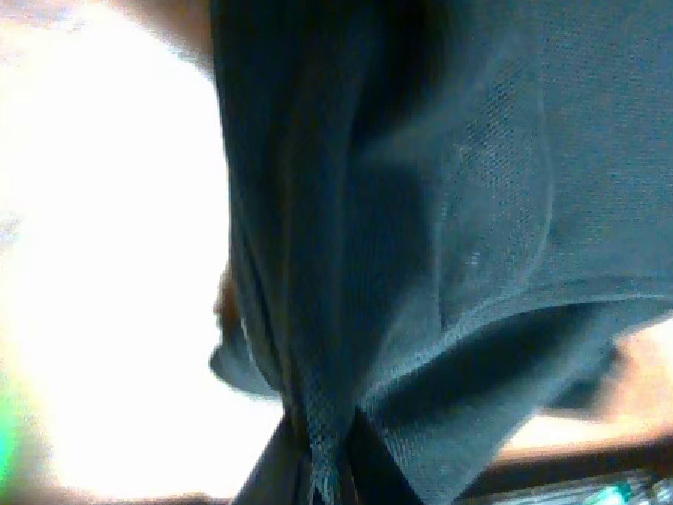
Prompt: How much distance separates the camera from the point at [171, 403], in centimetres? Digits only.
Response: 17.7

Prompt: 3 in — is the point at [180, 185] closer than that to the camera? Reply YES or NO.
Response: NO

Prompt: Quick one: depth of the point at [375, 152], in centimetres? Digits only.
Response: 11.9

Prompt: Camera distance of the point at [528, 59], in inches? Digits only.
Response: 4.6

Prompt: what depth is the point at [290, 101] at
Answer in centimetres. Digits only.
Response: 10.6

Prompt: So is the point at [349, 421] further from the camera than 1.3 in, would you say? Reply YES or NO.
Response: YES

